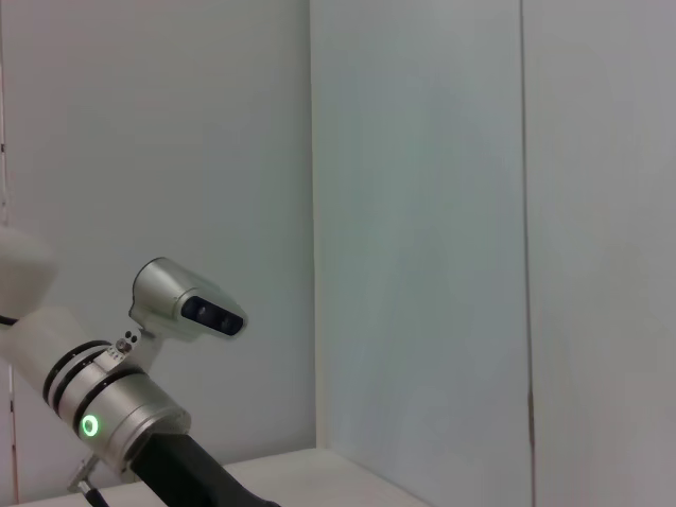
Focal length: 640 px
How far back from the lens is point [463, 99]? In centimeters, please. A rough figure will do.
~62 cm.
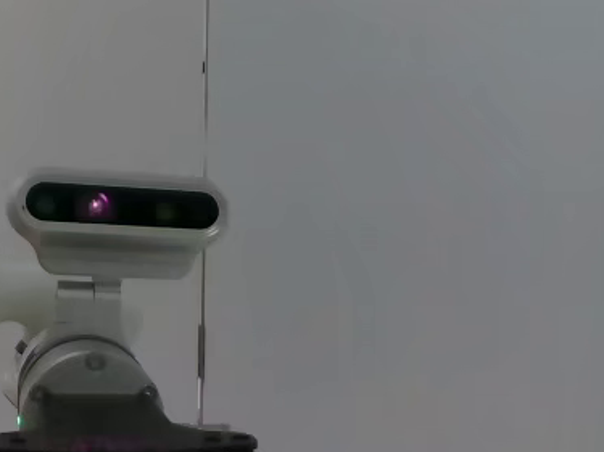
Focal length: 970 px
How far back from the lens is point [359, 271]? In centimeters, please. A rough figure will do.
~73 cm.
